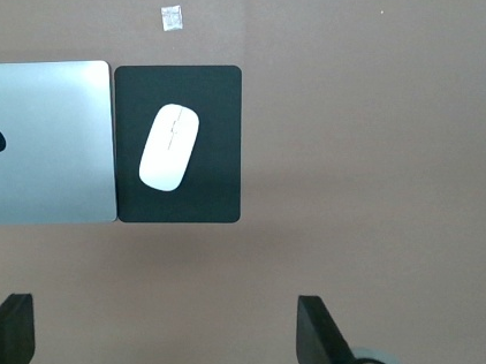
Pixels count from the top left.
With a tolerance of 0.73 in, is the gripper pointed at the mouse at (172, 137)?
No
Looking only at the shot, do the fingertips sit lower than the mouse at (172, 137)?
Yes
